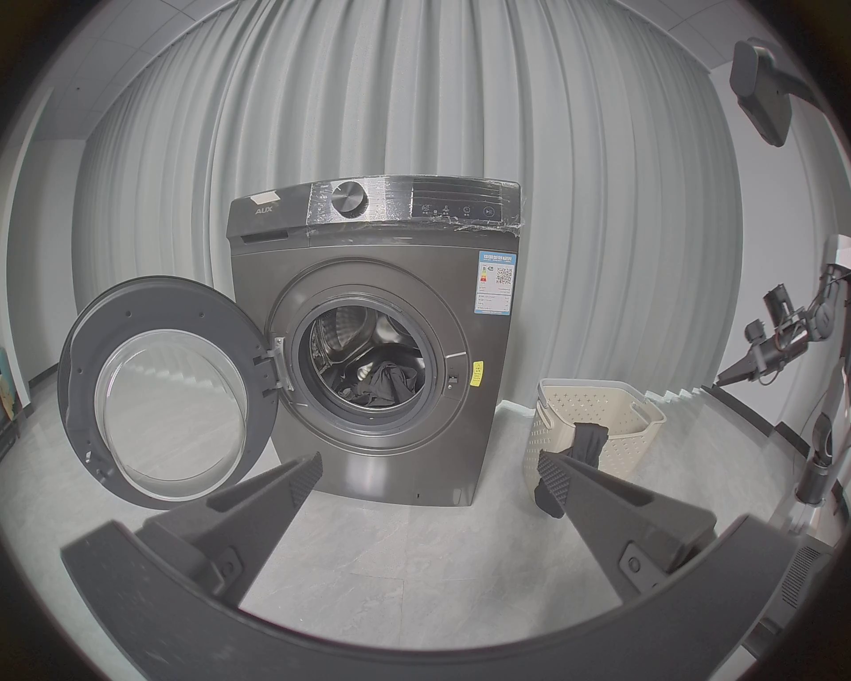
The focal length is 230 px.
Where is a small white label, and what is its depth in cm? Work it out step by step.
Position in the image: (494, 275)
Edge pixels: (492, 314), (498, 252)
Apparent size = sqrt((498 - 492)^2 + (314 - 252)^2) = 62 px
Physical size ≈ 11.2 cm
Distance = focal length * physical size / apparent size = 230 * 11.2 / 62 = 41.5 cm
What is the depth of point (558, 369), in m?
1.075
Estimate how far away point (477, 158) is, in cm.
78.2
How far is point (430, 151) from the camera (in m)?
0.781
